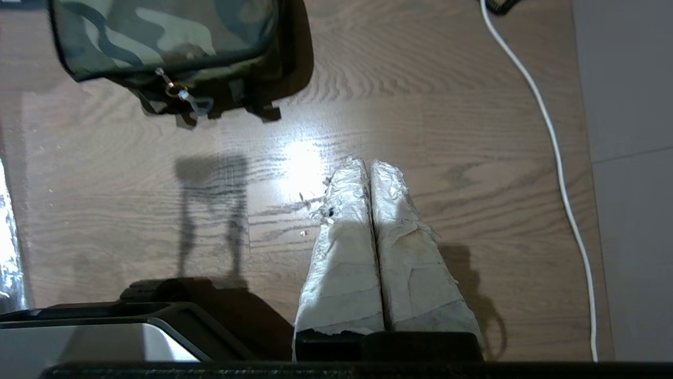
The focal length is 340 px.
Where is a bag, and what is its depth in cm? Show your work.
Pixel: (169, 46)
Edges: (59, 57), (280, 57)
Size in pixels = 280 - 59 = 221 px
Actual size ≈ 29.9 cm
Distance from the camera = focal length * actual size / size in pixels = 340 * 29.9 / 221 = 46.0 cm
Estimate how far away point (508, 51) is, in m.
0.582
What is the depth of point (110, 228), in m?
0.618
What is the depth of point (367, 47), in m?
0.601
